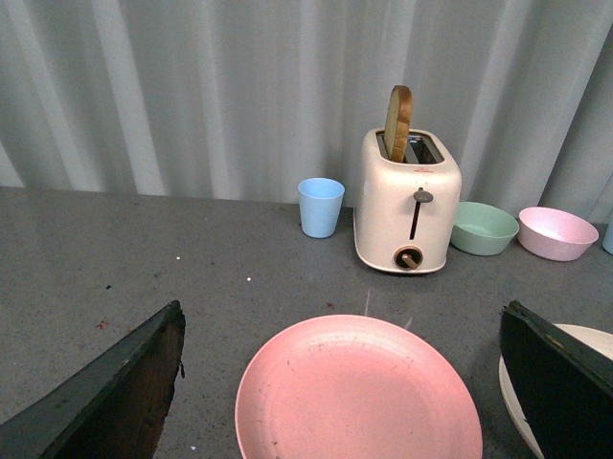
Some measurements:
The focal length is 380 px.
How much deeper does the toaster at (406,216) sit in the image than the spot at (181,325)?
=> roughly 0.413 metres
Which is closer: the pink plate at (359,392), the grey speckled table at (86,249)?
=> the pink plate
What distance is there between the pink plate at (359,392) and the spot at (572,346)?
=> roughly 0.352 metres
How much distance lies between the toaster at (406,216) and the spot at (61,156), point to point?
=> roughly 0.672 metres
At what distance from the camera does the spot at (572,346) appear?
=> roughly 0.078 metres
